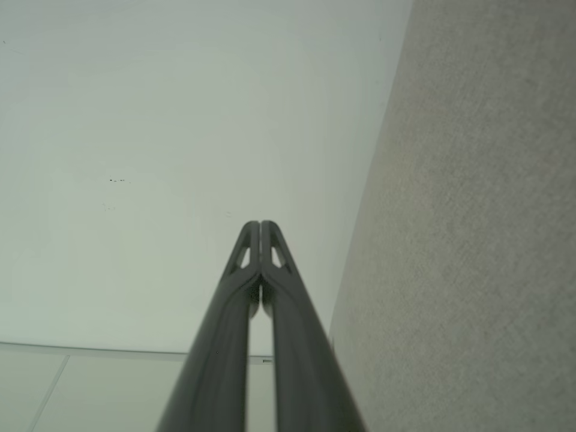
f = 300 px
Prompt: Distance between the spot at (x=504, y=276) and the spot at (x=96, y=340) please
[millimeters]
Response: Approximately 1108 mm.

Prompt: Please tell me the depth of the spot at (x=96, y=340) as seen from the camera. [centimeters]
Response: About 90 cm.

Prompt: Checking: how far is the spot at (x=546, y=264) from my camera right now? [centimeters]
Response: It's roughly 15 cm from the lens.

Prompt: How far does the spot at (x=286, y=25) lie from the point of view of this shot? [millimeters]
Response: 473 mm, roughly.

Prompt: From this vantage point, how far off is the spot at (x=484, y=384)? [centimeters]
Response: The spot at (x=484, y=384) sits about 19 cm away.

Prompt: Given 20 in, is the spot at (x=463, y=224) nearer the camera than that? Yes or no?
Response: yes

